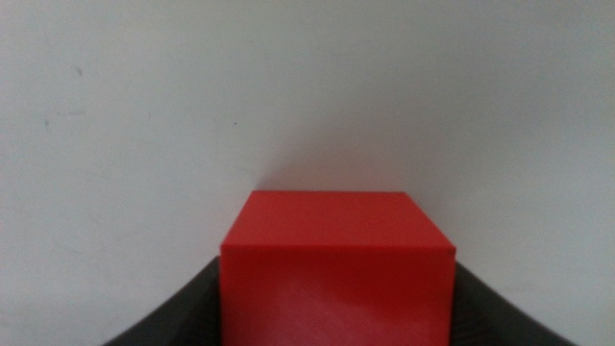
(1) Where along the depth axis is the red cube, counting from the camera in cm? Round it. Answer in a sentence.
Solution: Its depth is about 9 centimetres.
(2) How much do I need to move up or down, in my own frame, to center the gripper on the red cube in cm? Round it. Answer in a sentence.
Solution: Shift 2 centimetres up to line up.
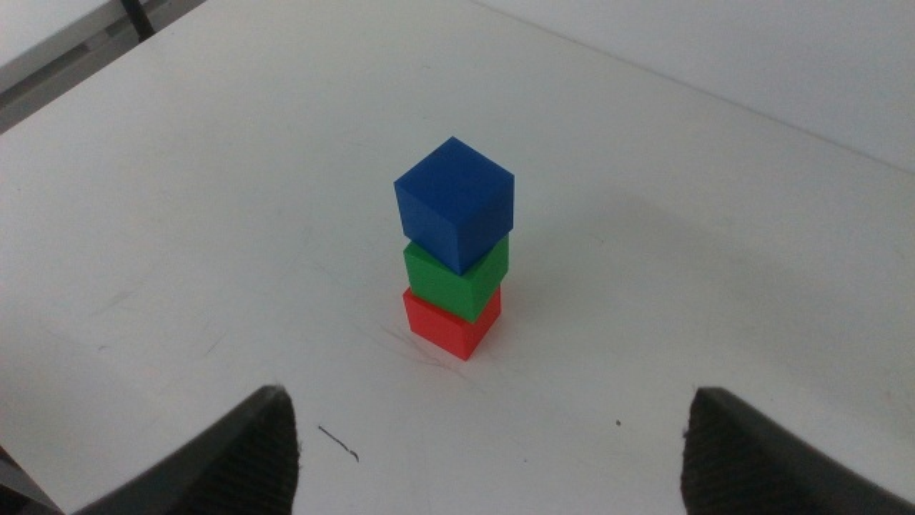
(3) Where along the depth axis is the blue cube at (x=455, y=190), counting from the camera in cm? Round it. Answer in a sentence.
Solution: Its depth is about 36 centimetres.
